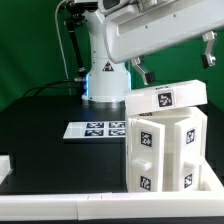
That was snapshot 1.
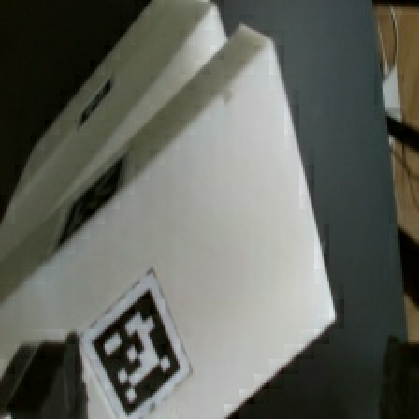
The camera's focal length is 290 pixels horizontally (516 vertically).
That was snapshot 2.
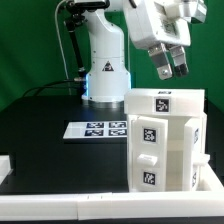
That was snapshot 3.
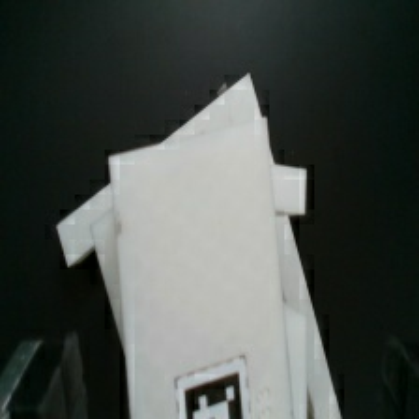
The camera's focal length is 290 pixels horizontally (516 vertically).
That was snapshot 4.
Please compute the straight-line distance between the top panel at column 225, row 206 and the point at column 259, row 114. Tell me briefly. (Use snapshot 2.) Close to 0.017m.
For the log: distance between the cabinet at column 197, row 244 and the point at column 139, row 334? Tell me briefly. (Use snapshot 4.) About 0.026m, straight-line.
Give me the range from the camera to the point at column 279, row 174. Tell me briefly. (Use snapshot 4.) Estimated at 0.145m.
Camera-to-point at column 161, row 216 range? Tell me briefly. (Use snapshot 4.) That's 0.102m.
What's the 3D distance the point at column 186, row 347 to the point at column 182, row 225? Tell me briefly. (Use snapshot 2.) approx 0.024m
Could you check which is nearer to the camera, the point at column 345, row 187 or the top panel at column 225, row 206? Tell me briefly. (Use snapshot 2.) That's the top panel at column 225, row 206.
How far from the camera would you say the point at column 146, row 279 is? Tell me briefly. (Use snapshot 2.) 0.087m from the camera.
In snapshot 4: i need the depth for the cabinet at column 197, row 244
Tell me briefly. That's 0.103m.
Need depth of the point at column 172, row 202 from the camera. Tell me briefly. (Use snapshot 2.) Roughly 0.083m from the viewpoint.
